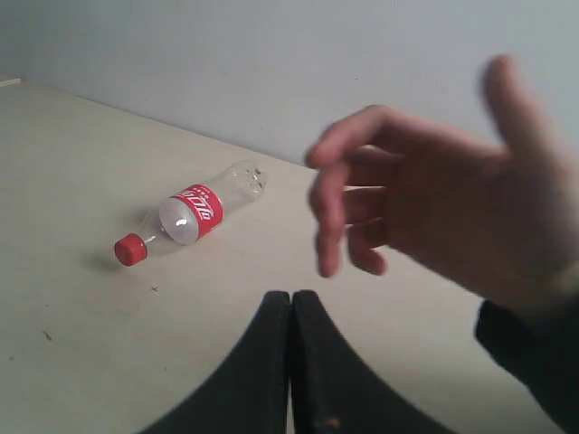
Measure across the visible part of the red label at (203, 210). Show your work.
True size ≈ 5.9 cm
Endpoints: (189, 187), (214, 228)
Apparent size = √((214 − 189)² + (228 − 187)²) = 48 px
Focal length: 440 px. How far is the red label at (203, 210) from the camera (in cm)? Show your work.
Depth = focal length × true size / apparent size = 440 × 5.9 / 48 = 54.1 cm
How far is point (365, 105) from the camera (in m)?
0.68
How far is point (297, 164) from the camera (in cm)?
77.4
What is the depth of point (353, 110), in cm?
68.7
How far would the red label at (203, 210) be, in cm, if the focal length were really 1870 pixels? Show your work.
Depth = focal length × true size / apparent size = 1870 × 5.9 / 48 = 229.9 cm
